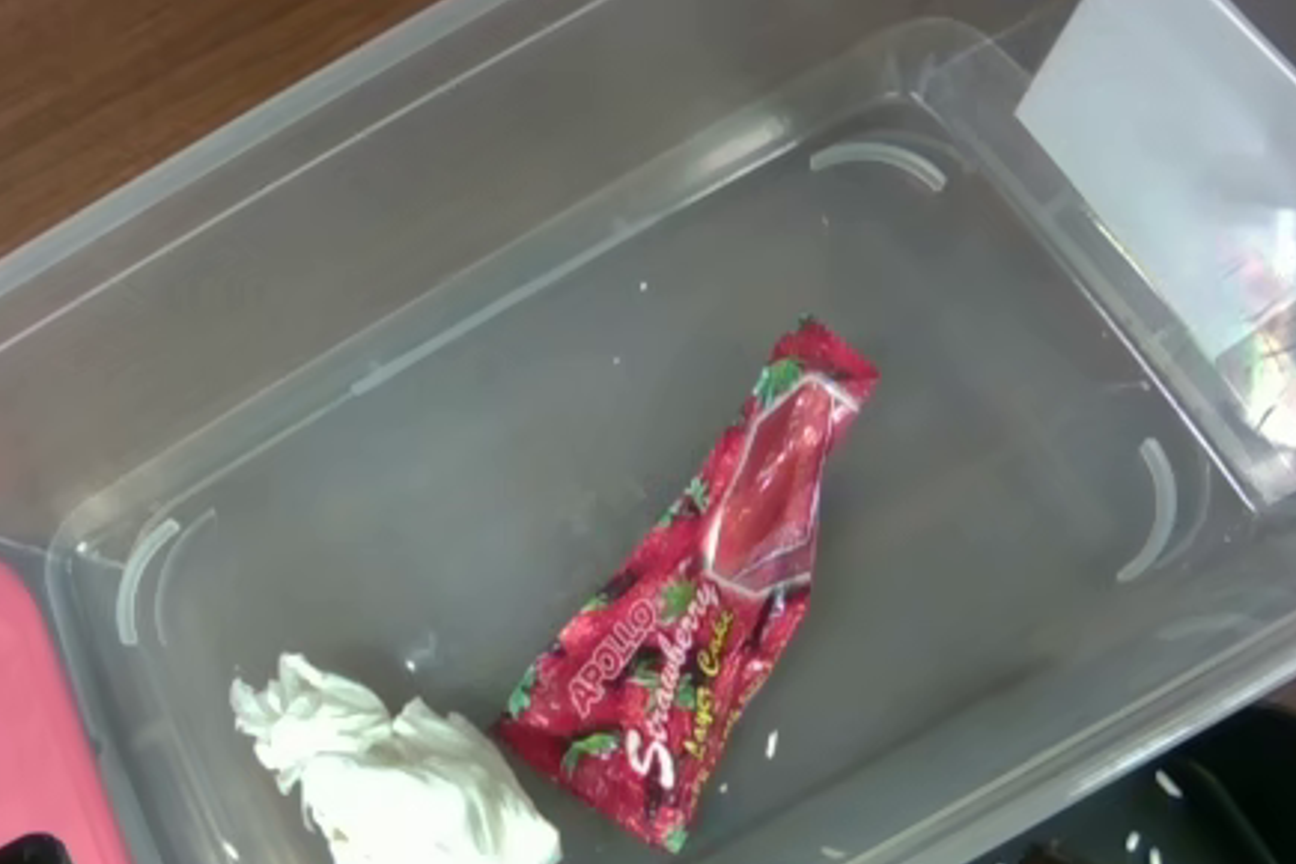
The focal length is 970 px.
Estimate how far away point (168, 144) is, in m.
0.327
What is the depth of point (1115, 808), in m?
0.231
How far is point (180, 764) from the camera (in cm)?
26.8
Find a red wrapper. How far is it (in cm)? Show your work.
Location: (630, 698)
Edge pixels: (583, 796), (830, 331)
Apparent span = √((830 − 583)² + (796 − 331)²) = 527 px
True span ≈ 13.4 cm
Depth = focal length × true span ÷ apparent span = 970 × 13.4 ÷ 527 = 24.7 cm
